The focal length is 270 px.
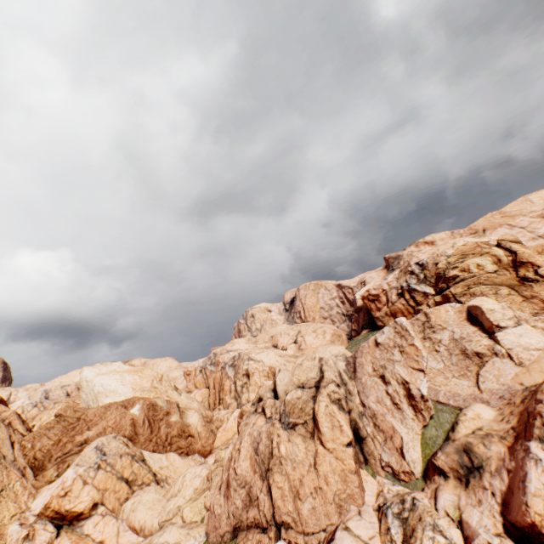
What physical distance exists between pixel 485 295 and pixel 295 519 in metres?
18.6

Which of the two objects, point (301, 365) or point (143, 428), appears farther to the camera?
point (143, 428)

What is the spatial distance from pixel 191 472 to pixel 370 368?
23.5 m

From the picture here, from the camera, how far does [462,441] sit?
12938mm

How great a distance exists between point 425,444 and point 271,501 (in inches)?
383

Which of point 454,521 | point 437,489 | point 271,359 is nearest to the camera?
point 454,521

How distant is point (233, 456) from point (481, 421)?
1566 cm

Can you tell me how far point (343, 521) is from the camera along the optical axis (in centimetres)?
1330

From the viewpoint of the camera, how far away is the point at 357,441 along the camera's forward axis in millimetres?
16828

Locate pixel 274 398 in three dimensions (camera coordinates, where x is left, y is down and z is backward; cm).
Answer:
(-26, 1093, -2356)

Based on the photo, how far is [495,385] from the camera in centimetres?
1479

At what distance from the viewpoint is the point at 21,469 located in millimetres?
30328

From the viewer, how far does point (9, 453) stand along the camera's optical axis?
30.7m

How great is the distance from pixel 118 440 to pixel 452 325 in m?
39.0

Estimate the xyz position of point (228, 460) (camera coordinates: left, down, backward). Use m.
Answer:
(3.28, 14.12, -20.41)

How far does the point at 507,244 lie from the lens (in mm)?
19750

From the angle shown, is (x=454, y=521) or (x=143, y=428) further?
(x=143, y=428)

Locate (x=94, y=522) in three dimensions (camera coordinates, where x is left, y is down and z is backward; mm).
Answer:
(17165, 24244, -26344)

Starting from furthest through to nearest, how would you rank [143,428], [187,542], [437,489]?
[143,428], [187,542], [437,489]

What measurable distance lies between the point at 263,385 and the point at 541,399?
142 ft

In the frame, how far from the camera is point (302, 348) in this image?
78375 millimetres

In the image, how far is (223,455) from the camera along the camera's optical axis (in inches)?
977

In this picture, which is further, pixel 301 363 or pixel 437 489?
pixel 301 363
